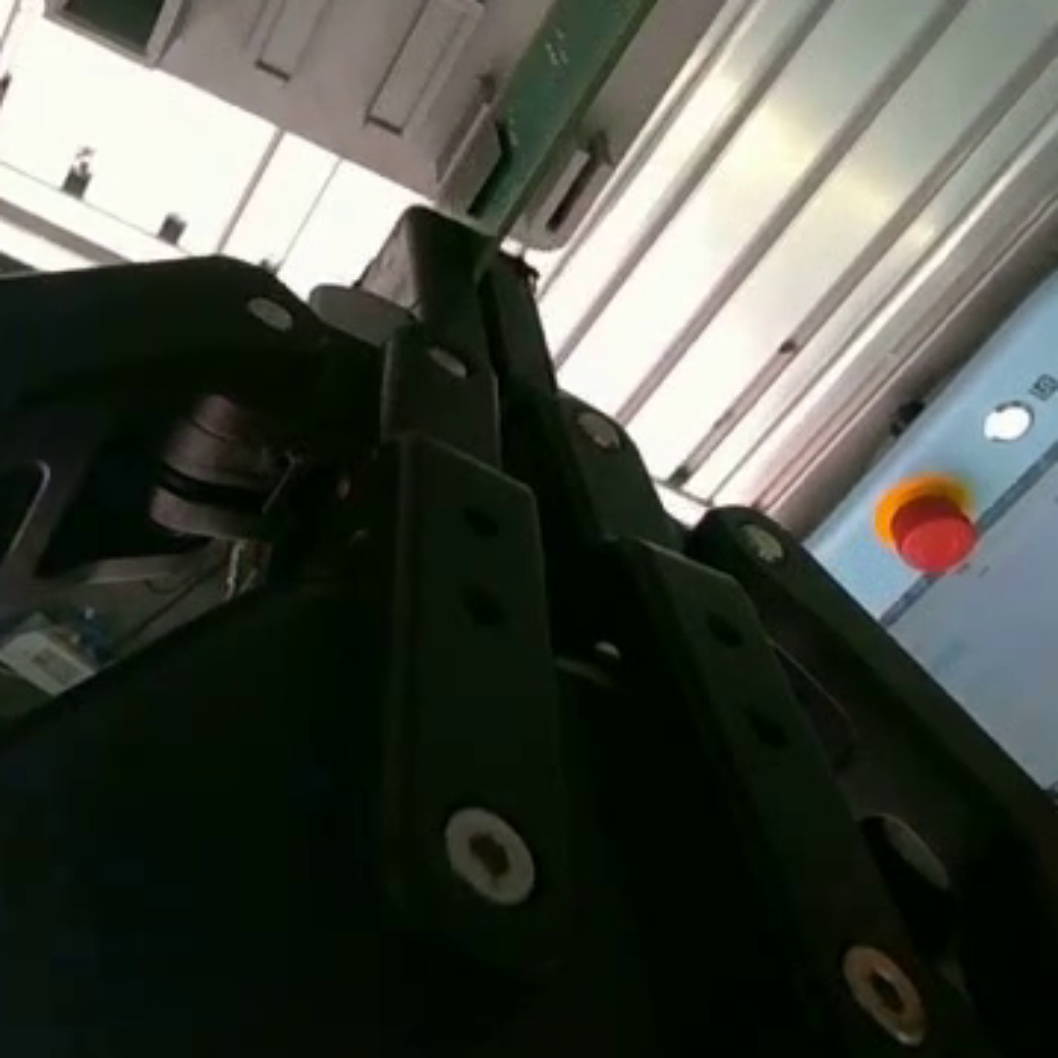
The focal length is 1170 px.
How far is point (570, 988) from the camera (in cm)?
6.8
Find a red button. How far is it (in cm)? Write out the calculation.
Position in the image: (932, 534)
Opposite edges: (904, 504), (960, 560)
Size in pixels = sqrt((960 - 904)^2 + (560 - 504)^2) = 79 px
True size: about 2.9 cm
Distance = focal length * true size / size in pixels = 1170 * 2.9 / 79 = 42.9 cm
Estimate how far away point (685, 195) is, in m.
0.437
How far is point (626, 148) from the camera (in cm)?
42.0
